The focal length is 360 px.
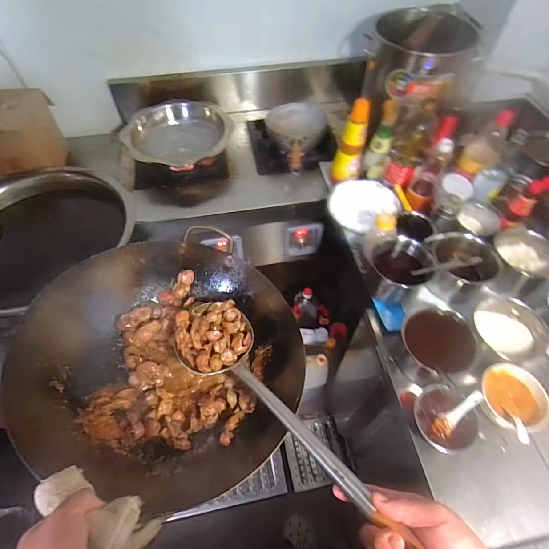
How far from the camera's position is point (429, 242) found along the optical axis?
3.099 feet

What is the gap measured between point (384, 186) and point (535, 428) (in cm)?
74.5

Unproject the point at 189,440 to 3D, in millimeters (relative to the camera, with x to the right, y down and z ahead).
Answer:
(-133, 261, 560)

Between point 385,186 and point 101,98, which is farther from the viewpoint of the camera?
point 101,98

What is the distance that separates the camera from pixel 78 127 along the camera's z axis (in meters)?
1.320

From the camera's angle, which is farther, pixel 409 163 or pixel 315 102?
pixel 315 102

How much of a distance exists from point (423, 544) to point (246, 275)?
475 mm

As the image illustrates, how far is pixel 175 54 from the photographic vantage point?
1.357 m

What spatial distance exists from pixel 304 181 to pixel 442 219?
433 millimetres

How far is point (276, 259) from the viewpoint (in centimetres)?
141.7

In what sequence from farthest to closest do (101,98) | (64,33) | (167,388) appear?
(101,98), (64,33), (167,388)

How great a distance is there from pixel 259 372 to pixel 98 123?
1.206 m

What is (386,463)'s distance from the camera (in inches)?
50.89

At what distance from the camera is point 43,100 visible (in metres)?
1.136

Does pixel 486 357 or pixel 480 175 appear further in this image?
pixel 480 175

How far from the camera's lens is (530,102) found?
1.310 m

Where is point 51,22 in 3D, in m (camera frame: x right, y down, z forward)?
(-0.716, -0.810, 1.144)

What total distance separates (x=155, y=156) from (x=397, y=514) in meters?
1.157

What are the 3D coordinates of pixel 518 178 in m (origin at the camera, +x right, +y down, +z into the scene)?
(0.799, -0.315, 1.167)

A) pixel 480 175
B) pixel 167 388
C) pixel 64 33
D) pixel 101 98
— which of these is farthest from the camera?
pixel 101 98

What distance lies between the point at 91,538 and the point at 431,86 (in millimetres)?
1309

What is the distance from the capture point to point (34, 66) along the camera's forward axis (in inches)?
46.77

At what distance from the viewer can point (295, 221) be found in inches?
51.25
